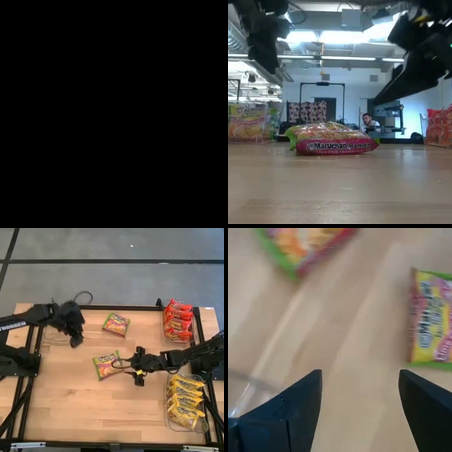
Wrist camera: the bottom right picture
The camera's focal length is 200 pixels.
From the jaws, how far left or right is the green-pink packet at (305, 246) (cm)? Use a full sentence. The side offset from the fingertips to the green-pink packet at (305, 246) works out to 6.3 centimetres to the left.
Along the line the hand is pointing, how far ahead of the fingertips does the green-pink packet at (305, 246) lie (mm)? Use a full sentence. The forward distance from the fingertips along the approach axis to the green-pink packet at (305, 246) is 224 millimetres.
